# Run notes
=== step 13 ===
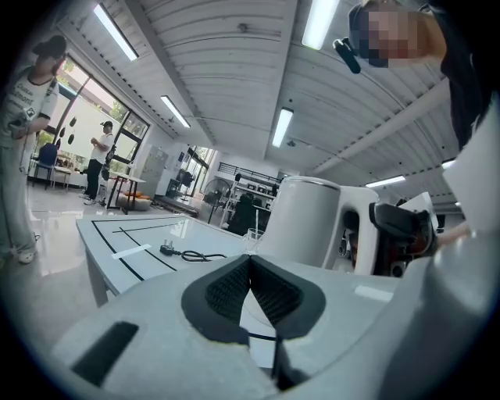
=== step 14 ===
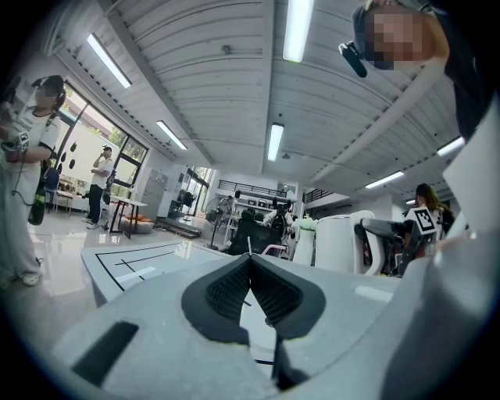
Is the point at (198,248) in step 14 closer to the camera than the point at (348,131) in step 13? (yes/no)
yes
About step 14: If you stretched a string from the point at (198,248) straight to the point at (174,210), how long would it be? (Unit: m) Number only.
4.65
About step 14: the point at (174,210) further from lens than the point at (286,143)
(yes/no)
yes
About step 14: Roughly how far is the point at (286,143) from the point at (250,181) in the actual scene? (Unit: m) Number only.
2.54
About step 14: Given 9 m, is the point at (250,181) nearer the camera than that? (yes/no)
yes
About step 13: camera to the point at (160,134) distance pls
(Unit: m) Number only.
3.24
